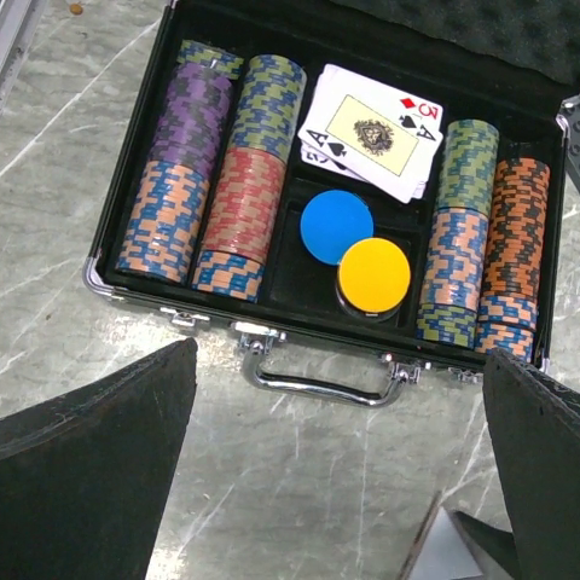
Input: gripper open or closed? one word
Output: Open
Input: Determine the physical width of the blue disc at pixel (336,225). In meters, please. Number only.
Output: 0.051
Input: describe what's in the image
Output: An open black case holding rows of colored poker chips, playing cards and a blue and a yellow disc sits on a gray marbled surface, with dark gripper fingers in the foreground.
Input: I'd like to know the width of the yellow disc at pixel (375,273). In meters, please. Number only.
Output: 0.048
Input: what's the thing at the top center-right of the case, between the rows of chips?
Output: It's a stack of playing cards with an ace of spades on top.
